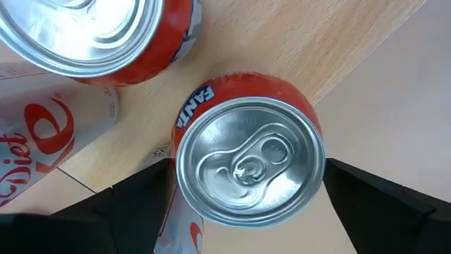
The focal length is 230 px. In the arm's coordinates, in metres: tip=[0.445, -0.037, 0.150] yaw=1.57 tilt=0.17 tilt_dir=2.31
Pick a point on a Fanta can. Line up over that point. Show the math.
Fanta can: at (246, 162)
Where the gripper would land: (248, 168)
Offset right in the image ≈ -0.005 m
Offset up in the image ≈ 0.010 m
Image right, in the arm's axes = (cos(yaw), sin(yaw)) = (cos(1.57), sin(1.57)) = (0.001, 1.000)
Image up, in the arm's axes = (-sin(yaw), cos(yaw)) = (-1.000, 0.001)
Move = offset right · image right + offset up · image up = -0.005 · (0.001, 1.000) + 0.010 · (-1.000, 0.001) = (-0.010, -0.005) m
New position = tip + move = (0.445, -0.037) + (-0.010, -0.005) = (0.435, -0.042) m
Length of the move = √((-0.010)² + (-0.005)²) = 0.011 m
Lined up before the move (within 0.02 m)? 0.011 < 0.02, so yes
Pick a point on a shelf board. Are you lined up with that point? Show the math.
Shelf board: at (296, 42)
Where the gripper would land: (248, 168)
Offset right in the image ≈ 0.058 m
Offset up in the image ≈ 0.070 m
Image right, in the arm's axes = (cos(yaw), sin(yaw)) = (cos(1.57), sin(1.57)) = (0.001, 1.000)
Image up, in the arm's axes = (-sin(yaw), cos(yaw)) = (-1.000, 0.001)
Move = offset right · image right + offset up · image up = 0.058 · (0.001, 1.000) + 0.070 · (-1.000, 0.001) = (-0.070, 0.058) m
New position = tip + move = (0.445, -0.037) + (-0.070, 0.058) = (0.375, 0.021) m
Length of the move = √((-0.070)² + 0.058²) = 0.091 m
Lined up (within 0.02 m)? 0.091 ≥ 0.02, so no
